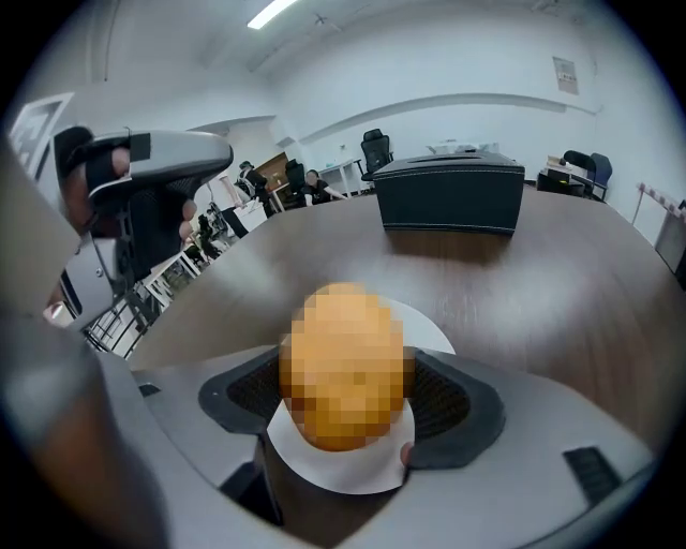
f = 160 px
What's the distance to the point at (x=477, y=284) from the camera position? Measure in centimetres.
around 14.5 cm

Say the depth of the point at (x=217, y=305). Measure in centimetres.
around 28.6 cm

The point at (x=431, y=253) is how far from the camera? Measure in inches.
around 8.1 in

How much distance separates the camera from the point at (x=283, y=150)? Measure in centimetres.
around 333.3 cm

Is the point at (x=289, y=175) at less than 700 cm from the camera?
yes

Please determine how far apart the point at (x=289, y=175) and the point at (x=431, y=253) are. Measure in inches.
around 161.3 in

